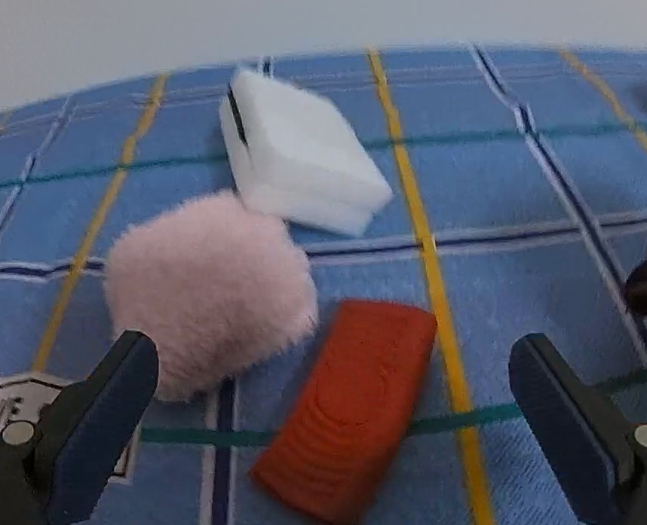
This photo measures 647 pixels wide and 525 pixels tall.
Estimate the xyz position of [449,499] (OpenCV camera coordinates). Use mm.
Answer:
(36, 71, 122)

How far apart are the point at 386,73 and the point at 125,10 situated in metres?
0.197

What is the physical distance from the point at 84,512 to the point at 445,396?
0.368ft

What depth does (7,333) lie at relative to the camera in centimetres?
17.5

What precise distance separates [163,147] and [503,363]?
21.6 centimetres

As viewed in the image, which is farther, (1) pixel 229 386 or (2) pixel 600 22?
(2) pixel 600 22

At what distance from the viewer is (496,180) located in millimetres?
215

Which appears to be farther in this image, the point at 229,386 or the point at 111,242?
the point at 111,242

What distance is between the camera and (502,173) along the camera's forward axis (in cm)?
21.8

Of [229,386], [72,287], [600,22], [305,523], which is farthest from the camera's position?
[600,22]

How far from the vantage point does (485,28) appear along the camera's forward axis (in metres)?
0.312

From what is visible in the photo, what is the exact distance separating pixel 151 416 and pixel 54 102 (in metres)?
0.301

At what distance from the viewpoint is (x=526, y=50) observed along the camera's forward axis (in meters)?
0.313

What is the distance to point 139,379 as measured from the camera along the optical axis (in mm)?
98

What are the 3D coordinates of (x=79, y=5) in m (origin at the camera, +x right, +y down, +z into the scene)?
(-0.184, -0.184, 0.275)

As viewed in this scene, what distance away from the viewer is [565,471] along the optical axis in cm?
7.8

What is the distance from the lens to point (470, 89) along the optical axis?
27.6 cm

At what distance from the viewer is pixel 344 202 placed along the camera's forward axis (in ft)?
0.609

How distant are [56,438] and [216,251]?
96 millimetres

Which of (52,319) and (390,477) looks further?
(52,319)

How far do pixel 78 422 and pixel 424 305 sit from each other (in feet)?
0.419

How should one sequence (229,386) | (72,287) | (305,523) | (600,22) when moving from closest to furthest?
(305,523) → (229,386) → (72,287) → (600,22)

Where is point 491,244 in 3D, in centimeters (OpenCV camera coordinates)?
(7.0, -0.6, 18.8)
